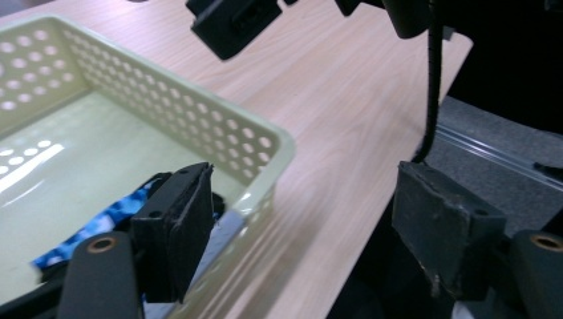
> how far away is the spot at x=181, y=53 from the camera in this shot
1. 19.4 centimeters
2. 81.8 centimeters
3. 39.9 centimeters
3
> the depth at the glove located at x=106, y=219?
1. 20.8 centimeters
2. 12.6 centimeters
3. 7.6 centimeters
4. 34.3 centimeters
1
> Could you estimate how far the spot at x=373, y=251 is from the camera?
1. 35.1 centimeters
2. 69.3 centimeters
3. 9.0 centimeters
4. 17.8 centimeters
1
